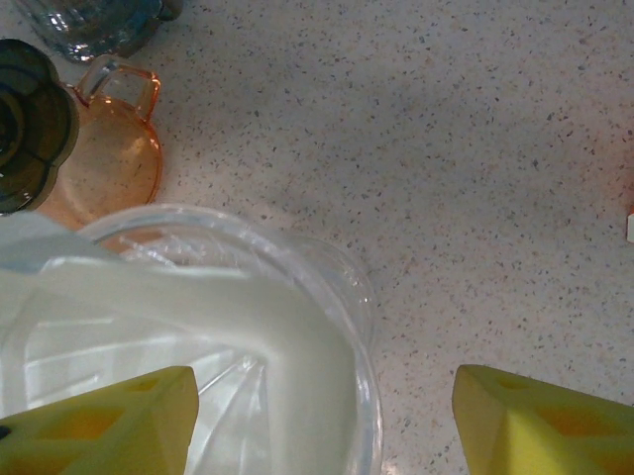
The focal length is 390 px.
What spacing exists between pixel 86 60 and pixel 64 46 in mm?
15

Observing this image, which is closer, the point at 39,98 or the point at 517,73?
the point at 39,98

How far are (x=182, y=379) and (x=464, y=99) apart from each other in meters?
0.246

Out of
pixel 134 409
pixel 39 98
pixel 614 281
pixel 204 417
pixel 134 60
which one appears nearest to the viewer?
pixel 134 409

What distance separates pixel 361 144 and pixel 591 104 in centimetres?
14.8

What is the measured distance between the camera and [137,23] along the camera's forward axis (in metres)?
0.264

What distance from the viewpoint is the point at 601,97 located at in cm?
24.3

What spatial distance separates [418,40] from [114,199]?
0.801 ft

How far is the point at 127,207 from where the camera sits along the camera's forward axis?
0.280 meters

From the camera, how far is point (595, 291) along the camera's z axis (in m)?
0.238

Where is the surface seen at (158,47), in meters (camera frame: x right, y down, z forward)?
(-0.121, -0.146, 0.290)

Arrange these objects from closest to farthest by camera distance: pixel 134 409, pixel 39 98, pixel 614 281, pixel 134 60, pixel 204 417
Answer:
pixel 134 409 → pixel 204 417 → pixel 39 98 → pixel 614 281 → pixel 134 60

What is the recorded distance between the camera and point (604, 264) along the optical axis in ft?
0.780

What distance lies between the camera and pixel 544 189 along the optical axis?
245mm

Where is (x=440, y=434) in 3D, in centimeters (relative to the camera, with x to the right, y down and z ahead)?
(7.8, 12.4, 24.6)

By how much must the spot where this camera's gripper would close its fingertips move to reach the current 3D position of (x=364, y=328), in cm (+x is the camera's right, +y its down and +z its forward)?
(2.9, 2.3, 16.4)

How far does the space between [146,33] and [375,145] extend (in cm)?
18.3

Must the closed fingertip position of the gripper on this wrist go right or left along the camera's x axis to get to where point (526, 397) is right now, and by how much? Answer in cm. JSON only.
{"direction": "right", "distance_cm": 3.7}

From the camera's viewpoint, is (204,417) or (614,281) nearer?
(204,417)

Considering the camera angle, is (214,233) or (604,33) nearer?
(214,233)

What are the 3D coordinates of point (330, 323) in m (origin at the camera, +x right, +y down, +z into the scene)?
(0.002, 0.016, 0.078)

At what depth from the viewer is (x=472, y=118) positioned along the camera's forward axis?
0.834 feet

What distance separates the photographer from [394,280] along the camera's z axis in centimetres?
25.6

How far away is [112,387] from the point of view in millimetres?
79

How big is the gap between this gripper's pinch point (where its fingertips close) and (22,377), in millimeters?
82

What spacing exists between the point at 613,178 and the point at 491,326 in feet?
0.391

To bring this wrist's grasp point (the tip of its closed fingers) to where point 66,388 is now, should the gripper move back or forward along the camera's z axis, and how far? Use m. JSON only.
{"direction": "forward", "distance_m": 0.018}
